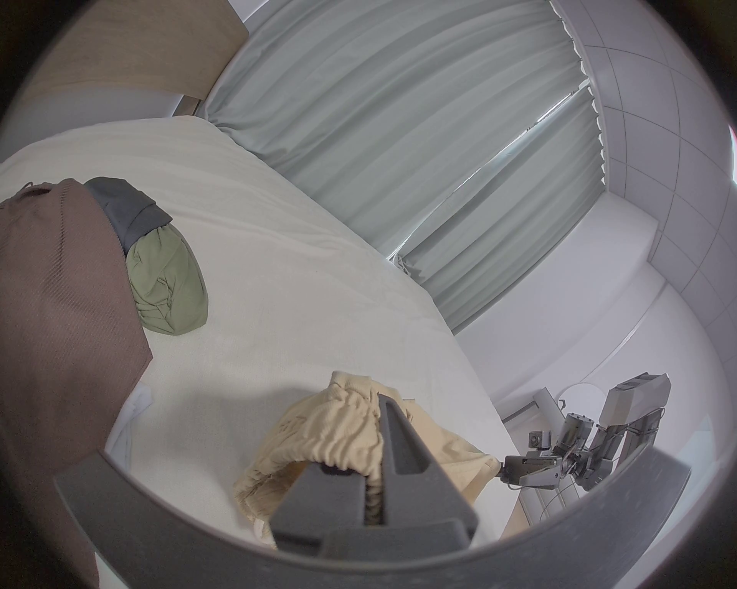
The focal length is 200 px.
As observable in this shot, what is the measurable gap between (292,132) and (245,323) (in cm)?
99.0

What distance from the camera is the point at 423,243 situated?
1399 millimetres

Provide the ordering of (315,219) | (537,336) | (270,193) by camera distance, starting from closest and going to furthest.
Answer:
(270,193), (315,219), (537,336)

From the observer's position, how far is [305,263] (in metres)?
0.482

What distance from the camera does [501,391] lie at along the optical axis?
178.3cm

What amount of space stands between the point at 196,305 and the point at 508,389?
253.2 cm

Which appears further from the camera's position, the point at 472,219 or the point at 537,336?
the point at 537,336

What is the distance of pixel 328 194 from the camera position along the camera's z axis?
104.5 centimetres

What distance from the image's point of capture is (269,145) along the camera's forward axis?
773 millimetres

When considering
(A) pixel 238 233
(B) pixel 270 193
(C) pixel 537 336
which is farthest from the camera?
(C) pixel 537 336

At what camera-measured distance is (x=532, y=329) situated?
1707 millimetres

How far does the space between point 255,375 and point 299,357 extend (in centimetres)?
7.8

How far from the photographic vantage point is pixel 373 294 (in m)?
0.683

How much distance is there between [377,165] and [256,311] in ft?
3.414

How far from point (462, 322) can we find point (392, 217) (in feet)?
4.863

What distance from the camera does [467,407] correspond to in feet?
2.005

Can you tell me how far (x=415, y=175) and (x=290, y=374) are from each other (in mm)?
1200

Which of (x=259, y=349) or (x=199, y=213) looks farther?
(x=199, y=213)

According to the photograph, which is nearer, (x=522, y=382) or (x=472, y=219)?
(x=472, y=219)

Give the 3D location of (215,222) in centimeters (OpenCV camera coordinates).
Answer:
(-29.5, -13.9, 31.3)

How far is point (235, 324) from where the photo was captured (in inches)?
9.29

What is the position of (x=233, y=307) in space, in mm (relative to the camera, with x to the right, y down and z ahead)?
(-190, 18, 249)

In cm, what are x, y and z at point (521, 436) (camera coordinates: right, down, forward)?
(173.3, 159.9, 159.1)
